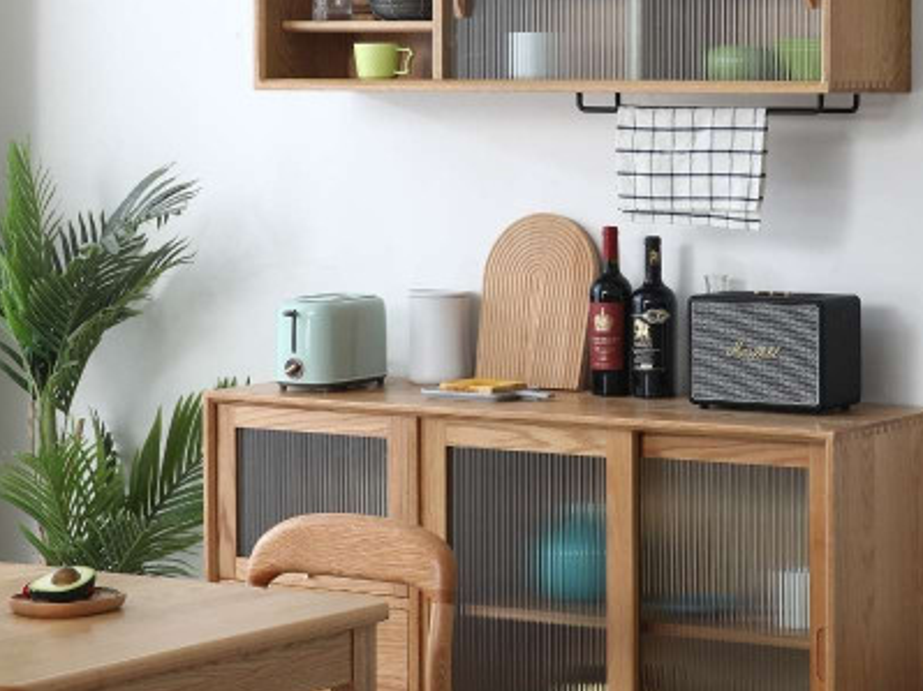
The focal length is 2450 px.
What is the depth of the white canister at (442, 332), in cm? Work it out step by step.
Edges: (442, 289), (442, 384)
Real span ~ 20.6 cm
Span in pixels = 384 - 289 = 95 px
Depth = focal length * real span / span in pixels = 2450 * 20.6 / 95 = 531.3 cm
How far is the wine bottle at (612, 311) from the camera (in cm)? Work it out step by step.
Edges: (611, 226), (607, 397)
Real span ~ 35.6 cm
Span in pixels = sqrt((611 - 607)**2 + (397 - 226)**2) = 171 px
Depth = focal length * real span / span in pixels = 2450 * 35.6 / 171 = 510.1 cm
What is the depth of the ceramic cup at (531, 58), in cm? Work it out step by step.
Edges: (531, 30), (531, 79)
Real span ~ 10.0 cm
Span in pixels = 79 - 30 = 49 px
Depth = focal length * real span / span in pixels = 2450 * 10.0 / 49 = 500.0 cm
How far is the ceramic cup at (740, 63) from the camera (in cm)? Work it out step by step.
Edges: (705, 63), (774, 63)
Real span ~ 13.4 cm
Span in pixels = 774 - 705 = 69 px
Depth = focal length * real span / span in pixels = 2450 * 13.4 / 69 = 475.8 cm
